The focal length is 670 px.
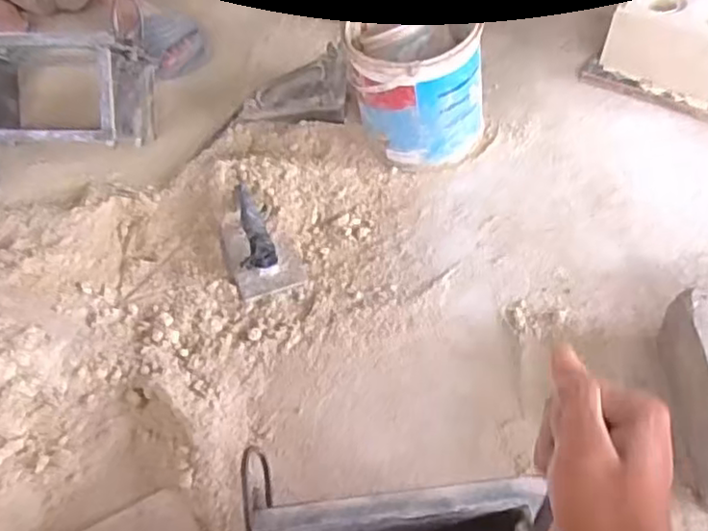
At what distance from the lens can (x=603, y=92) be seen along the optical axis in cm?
96.2

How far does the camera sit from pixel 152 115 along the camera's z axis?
102.6 cm

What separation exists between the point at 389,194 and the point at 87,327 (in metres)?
0.421

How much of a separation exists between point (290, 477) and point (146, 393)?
7.19 inches

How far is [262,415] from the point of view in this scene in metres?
0.718

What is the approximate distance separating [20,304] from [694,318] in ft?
2.372

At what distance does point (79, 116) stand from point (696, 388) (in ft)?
3.131

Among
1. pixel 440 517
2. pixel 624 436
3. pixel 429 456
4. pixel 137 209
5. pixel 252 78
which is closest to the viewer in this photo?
pixel 624 436

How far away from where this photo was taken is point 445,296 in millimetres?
800

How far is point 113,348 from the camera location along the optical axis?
2.455 feet

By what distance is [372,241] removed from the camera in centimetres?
87.2

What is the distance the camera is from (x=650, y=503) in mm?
323

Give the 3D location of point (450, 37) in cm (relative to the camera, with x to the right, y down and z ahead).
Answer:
(12.4, -29.3, 85.7)

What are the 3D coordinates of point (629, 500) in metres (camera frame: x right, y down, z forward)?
(0.132, 0.113, 0.320)

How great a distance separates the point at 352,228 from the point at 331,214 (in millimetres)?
40

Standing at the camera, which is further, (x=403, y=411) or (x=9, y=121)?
(x=9, y=121)

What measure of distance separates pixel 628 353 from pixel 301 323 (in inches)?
14.67

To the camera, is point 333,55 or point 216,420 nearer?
point 216,420

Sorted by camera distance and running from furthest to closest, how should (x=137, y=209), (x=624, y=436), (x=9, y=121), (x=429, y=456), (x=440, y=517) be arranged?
1. (x=9, y=121)
2. (x=137, y=209)
3. (x=429, y=456)
4. (x=440, y=517)
5. (x=624, y=436)

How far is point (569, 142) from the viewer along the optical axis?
918mm

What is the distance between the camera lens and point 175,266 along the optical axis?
0.847 m

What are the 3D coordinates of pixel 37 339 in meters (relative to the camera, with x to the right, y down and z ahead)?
(-0.338, 0.078, 0.711)

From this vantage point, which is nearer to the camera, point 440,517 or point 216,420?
point 440,517
